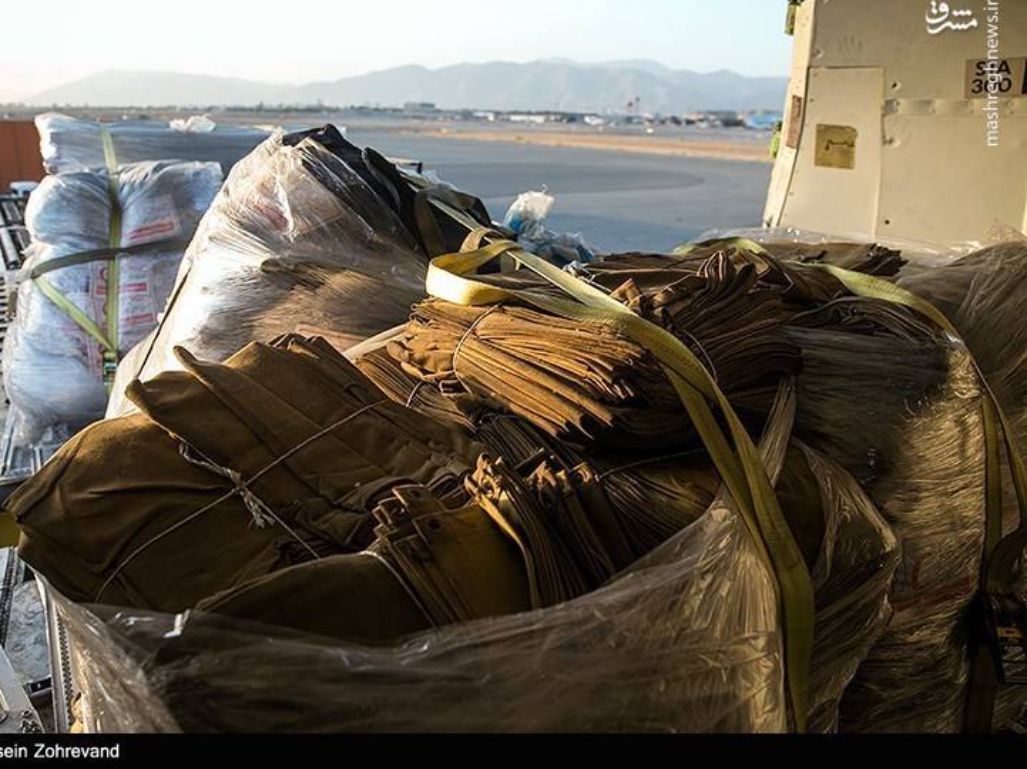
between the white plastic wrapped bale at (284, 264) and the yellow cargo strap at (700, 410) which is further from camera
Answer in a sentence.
Between the white plastic wrapped bale at (284, 264) and the yellow cargo strap at (700, 410), the more distant from the lens is the white plastic wrapped bale.

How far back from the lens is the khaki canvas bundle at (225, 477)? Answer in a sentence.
The khaki canvas bundle at (225, 477) has a depth from the camera of 1.84 m.

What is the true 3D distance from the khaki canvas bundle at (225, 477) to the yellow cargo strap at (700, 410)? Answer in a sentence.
The straight-line distance between the khaki canvas bundle at (225, 477) and the yellow cargo strap at (700, 410) is 0.79 m.

